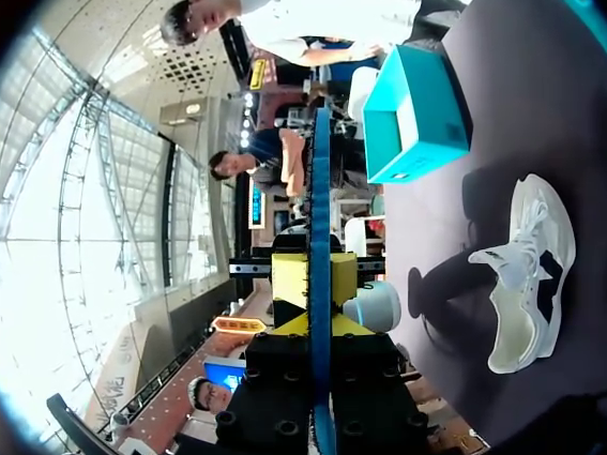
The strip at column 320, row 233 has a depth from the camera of 83 millimetres.
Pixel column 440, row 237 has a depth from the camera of 526 millimetres.
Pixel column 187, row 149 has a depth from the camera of 5592 millimetres.
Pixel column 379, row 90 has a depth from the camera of 605 millimetres.
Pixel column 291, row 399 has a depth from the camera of 58 millimetres.
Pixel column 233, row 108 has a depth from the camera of 5674 millimetres.
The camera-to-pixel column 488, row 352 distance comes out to 288 millimetres.
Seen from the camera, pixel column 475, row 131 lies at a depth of 343 millimetres.
